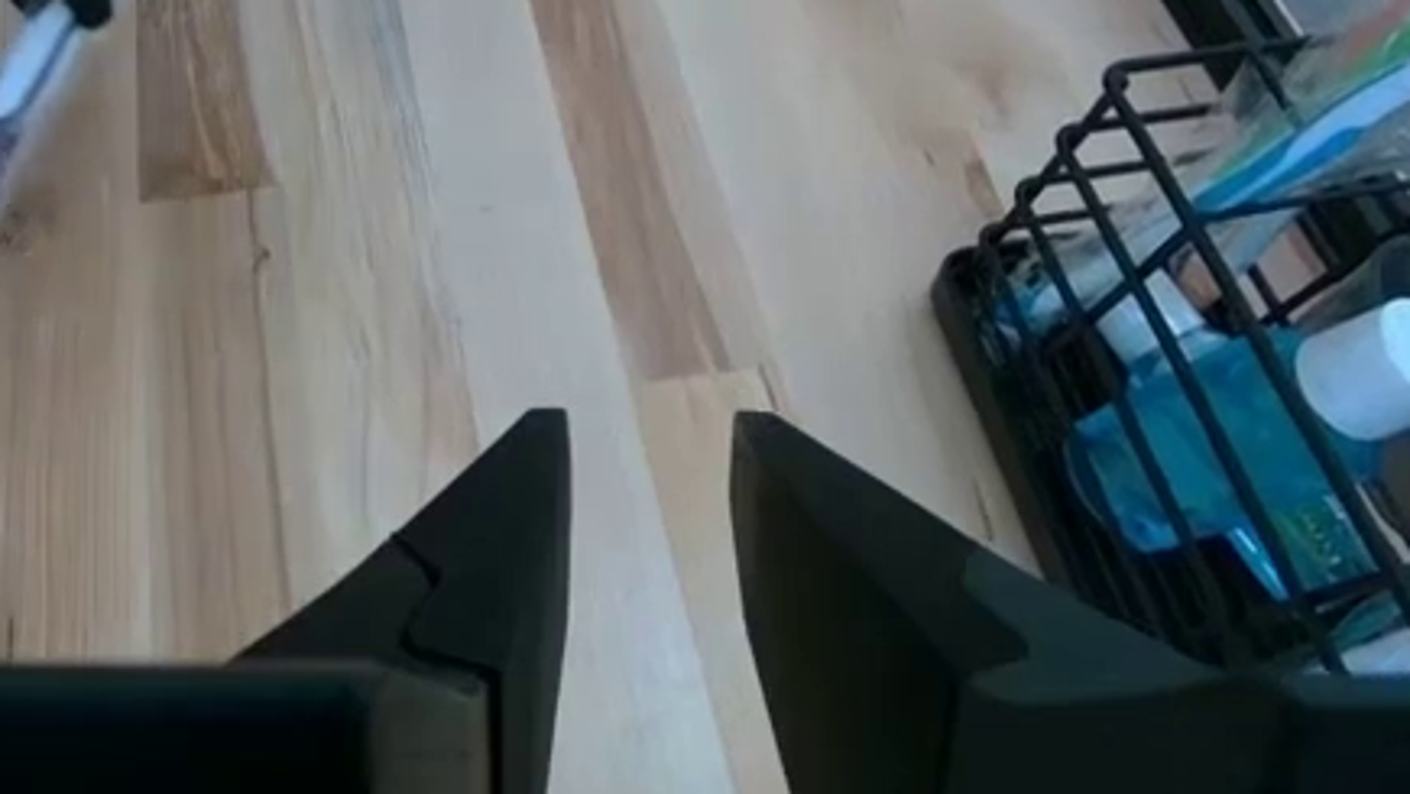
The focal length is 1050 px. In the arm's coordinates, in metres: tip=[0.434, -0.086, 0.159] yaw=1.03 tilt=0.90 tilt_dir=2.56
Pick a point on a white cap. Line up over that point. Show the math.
White cap: pixel (1388, 371)
Where the gripper would land: (562, 707)
Gap right in the picture ≈ 0.151 m
Gap up in the picture ≈ 0.046 m
Picture right, in the arm's axes = (cos(yaw), sin(yaw)) = (cos(1.03), sin(1.03)) = (0.515, 0.857)
Picture up, in the arm's axes = (-sin(yaw), cos(yaw)) = (-0.857, 0.515)
Move = gap right · picture right + gap up · picture up = 0.151 · (0.515, 0.857) + 0.046 · (-0.857, 0.515) = (0.038, 0.153) m
New position = tip + move = (0.434, -0.086) + (0.038, 0.153) = (0.472, 0.067) m
Distance to move = √(0.038² + 0.153²) = 0.158 m
Already lined up (within 0.02 m)? 0.158 ≥ 0.02, so no
